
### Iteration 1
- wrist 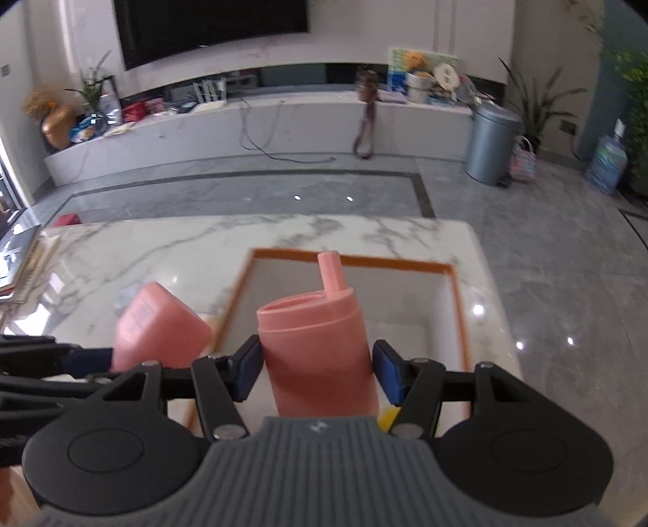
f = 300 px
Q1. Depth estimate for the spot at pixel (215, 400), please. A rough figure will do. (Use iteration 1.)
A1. 3 inches


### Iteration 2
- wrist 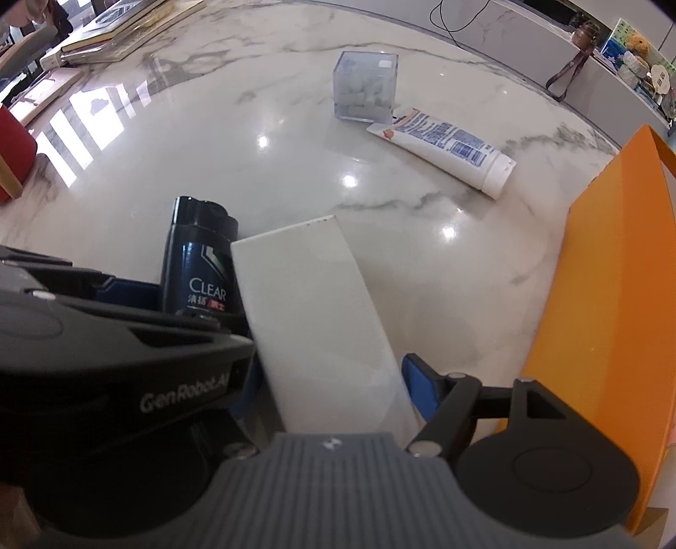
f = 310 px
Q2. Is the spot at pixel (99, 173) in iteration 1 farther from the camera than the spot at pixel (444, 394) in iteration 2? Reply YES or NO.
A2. YES

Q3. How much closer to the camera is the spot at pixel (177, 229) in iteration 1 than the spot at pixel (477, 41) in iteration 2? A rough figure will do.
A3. 19 inches


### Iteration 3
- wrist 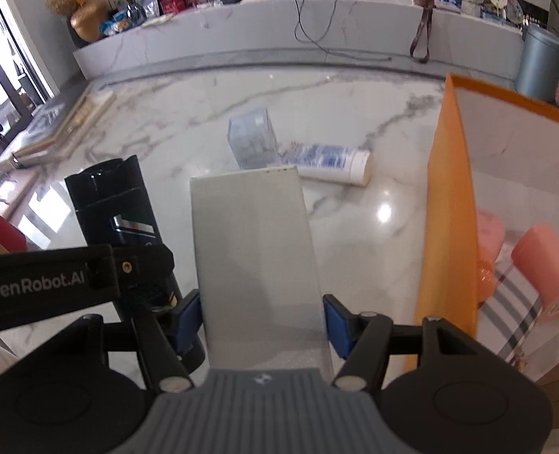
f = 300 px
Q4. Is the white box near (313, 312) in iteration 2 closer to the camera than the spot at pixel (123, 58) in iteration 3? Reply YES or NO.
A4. YES

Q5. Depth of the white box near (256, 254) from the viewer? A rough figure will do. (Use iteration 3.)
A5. 5 inches


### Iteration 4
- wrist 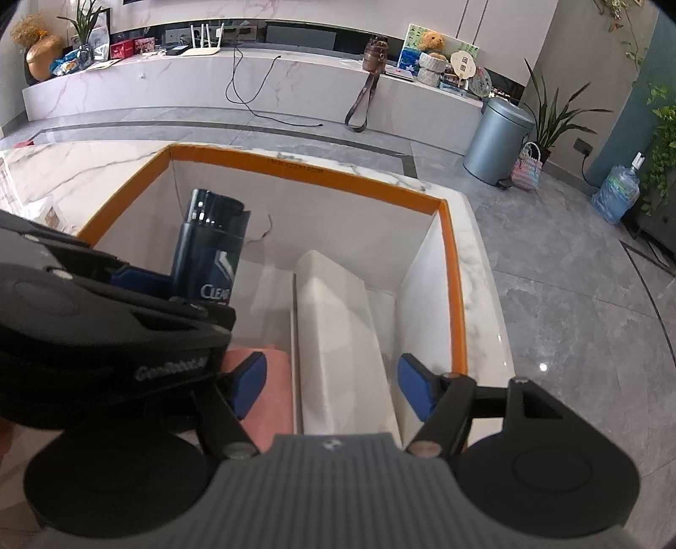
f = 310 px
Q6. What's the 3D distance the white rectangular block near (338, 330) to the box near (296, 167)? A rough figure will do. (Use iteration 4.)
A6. 5 inches

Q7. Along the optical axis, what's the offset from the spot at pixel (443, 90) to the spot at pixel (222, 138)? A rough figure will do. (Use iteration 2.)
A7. -2 inches

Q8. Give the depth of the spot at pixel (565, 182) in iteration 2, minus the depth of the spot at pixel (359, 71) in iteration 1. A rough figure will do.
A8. -50 inches

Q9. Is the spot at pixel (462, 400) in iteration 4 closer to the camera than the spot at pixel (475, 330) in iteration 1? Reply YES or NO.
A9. YES

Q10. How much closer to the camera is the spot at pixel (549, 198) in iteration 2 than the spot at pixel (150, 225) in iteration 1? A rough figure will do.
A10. 14 inches

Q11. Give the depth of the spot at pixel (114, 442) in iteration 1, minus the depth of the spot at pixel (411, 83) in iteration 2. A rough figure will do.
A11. -9 inches

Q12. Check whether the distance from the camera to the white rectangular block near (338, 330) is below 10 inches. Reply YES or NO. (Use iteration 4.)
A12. YES

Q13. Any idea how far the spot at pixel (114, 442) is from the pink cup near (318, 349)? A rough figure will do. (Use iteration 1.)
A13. 3 inches

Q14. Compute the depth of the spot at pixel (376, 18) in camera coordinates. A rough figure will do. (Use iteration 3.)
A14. 48 inches

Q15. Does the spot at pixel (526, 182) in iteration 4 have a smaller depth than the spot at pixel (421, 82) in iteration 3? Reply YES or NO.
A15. NO

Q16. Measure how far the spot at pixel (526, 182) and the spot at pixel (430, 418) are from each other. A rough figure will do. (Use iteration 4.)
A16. 69 inches

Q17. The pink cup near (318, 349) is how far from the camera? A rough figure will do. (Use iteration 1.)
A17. 5 inches

